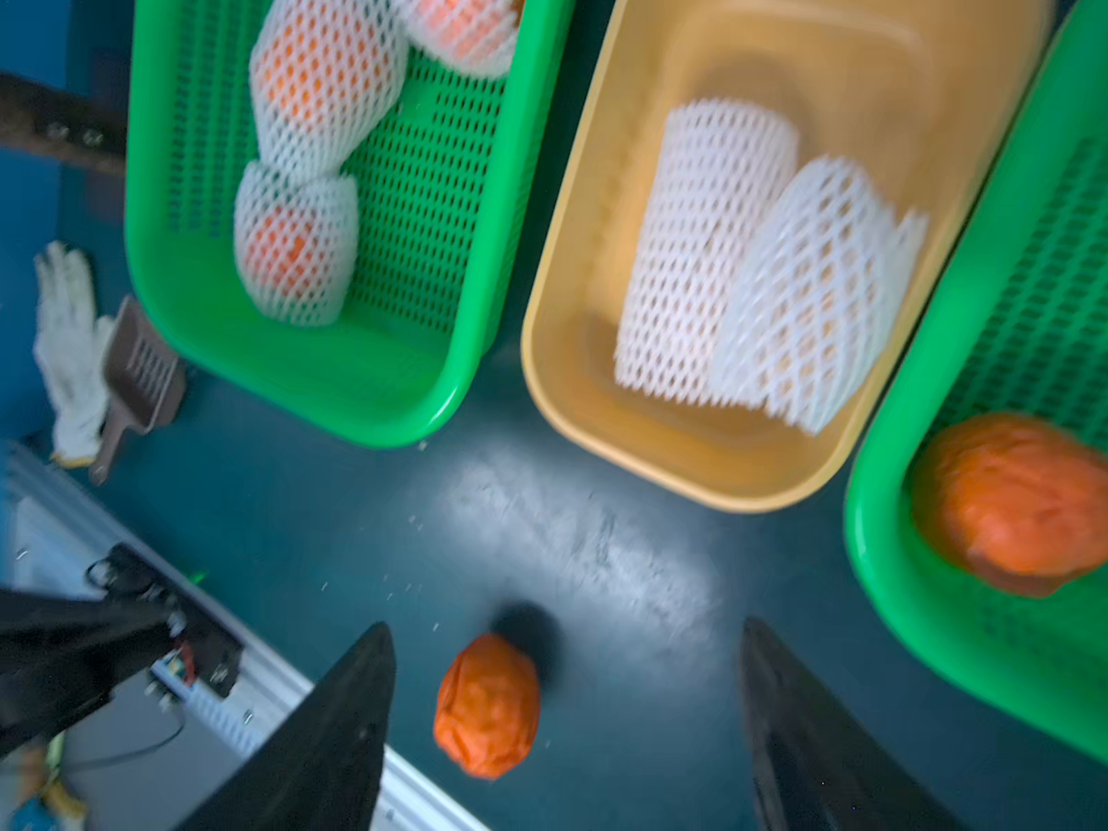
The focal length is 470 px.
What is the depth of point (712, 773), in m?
0.312
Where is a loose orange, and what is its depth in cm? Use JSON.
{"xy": [486, 703], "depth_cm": 29.7}
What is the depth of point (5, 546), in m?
0.619
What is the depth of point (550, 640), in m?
0.344
